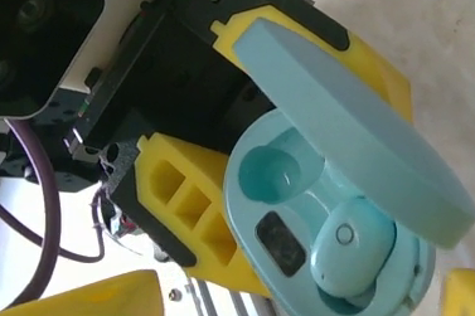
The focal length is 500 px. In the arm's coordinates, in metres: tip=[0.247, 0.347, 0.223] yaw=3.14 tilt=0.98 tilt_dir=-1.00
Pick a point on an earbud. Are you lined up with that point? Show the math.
Earbud: at (354, 243)
Spot straight below the gripper: (348, 291)
Gap right in the picture ≈ 0.002 m
Gap up in the picture ≈ 0.009 m
Picture right, in the arm's axes = (cos(yaw), sin(yaw)) = (cos(3.14), sin(3.14)) = (-1.000, 0.002)
Picture up, in the arm's axes = (-sin(yaw), cos(yaw)) = (-0.002, -1.000)
Move = gap right × picture right + gap up × picture up = 0.002 × (-1.000, 0.002) + 0.009 × (-0.002, -1.000) = (-0.002, -0.009) m
Target = tip + move = (0.247, 0.347) + (-0.002, -0.009) = (0.245, 0.338) m
Length of the move = √((-0.002)² + (-0.009)²) = 0.009 m
Lined up (within 0.02 m)? 0.009 < 0.02, so yes
